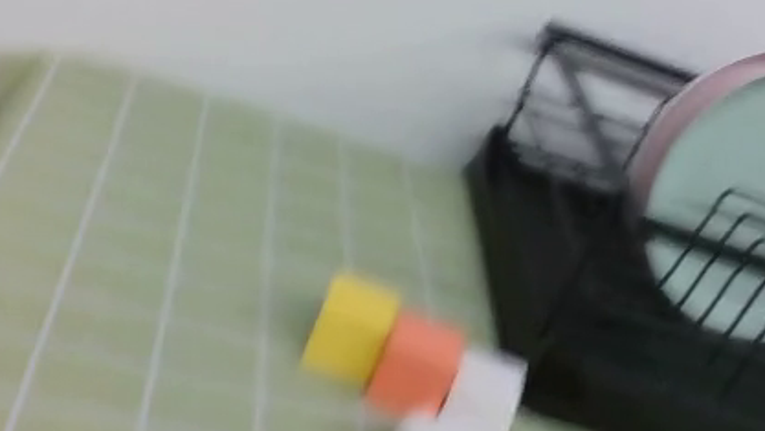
If tape were laid horizontally from the left edge of the picture, which would it reach using less tape, the white block seen at (490, 382) or the yellow block seen at (358, 310)? Answer: the yellow block
If I stand where the camera is, which way do I move my hand to go from the yellow block seen at (358, 310) to the white block seen at (490, 382), left or right? Answer: right
